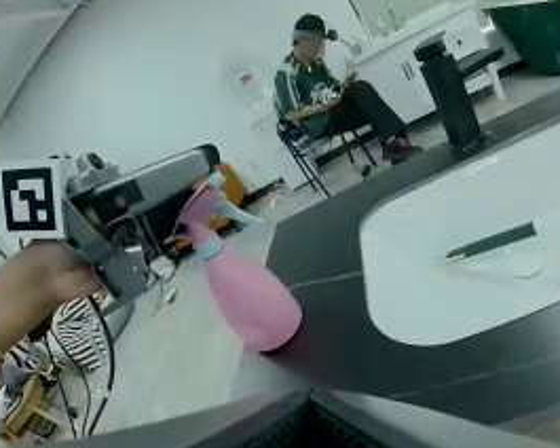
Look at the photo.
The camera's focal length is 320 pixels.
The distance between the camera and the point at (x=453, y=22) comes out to 6.4 ft.
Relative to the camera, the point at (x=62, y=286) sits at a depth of 0.9 ft.
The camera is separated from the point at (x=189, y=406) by 5.3 ft.
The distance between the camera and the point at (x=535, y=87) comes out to 6.6 ft.
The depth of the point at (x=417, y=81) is 7.5 ft.
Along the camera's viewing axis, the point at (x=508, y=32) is 6.7 ft out.
